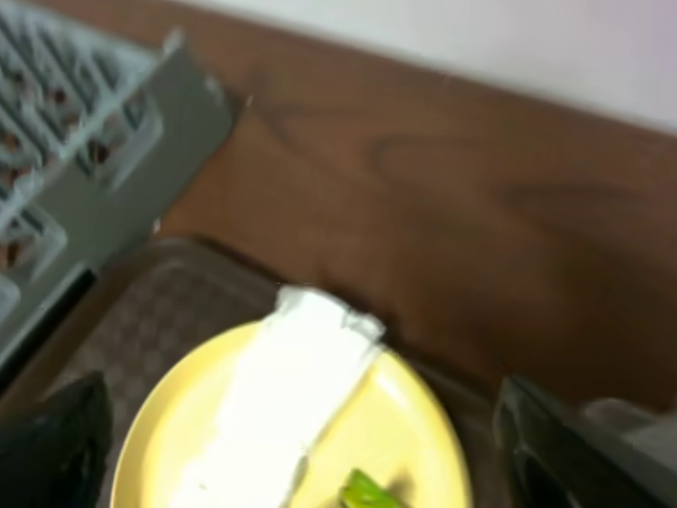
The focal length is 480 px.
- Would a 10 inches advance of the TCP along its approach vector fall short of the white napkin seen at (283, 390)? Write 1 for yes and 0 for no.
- 0
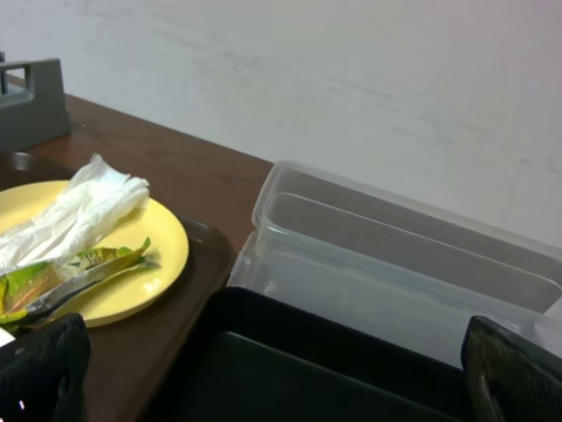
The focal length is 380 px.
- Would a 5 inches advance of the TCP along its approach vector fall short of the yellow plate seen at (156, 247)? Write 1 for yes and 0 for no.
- 1
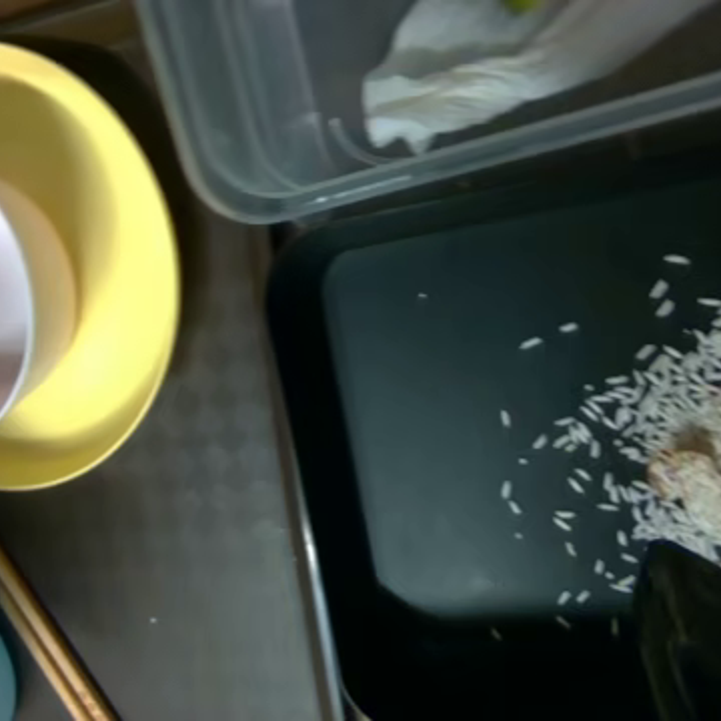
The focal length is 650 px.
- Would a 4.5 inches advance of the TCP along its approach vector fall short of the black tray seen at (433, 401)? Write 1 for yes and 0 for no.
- 1
